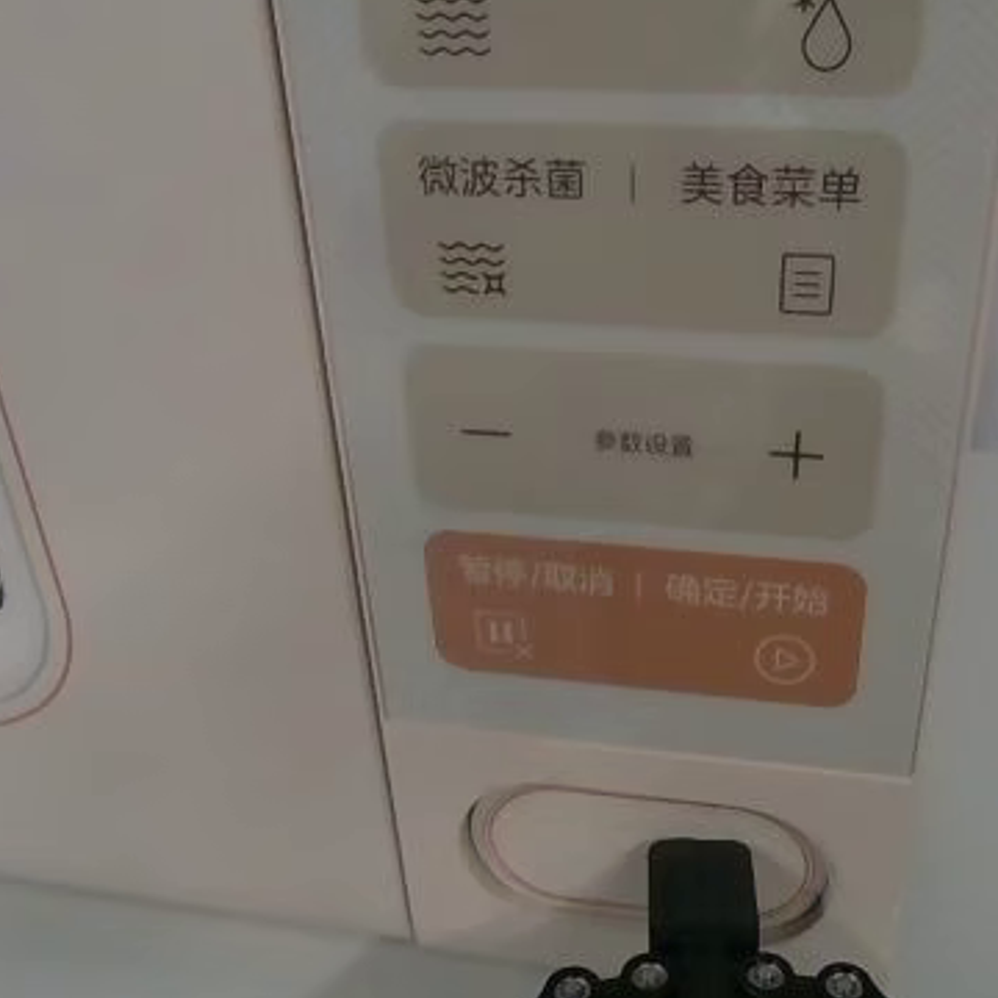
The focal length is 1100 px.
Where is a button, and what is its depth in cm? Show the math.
Position in the image: (716, 444)
Edges: (411, 429), (876, 454)
Span in pixels = √((876 - 411)² + (454 - 429)²) = 466 px
Real span ≈ 5.8 cm
Distance from the camera = focal length · real span / span in pixels = 1100 · 5.8 / 466 = 13.7 cm
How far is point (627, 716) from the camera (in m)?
0.16
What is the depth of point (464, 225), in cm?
12.5
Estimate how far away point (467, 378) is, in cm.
13.5
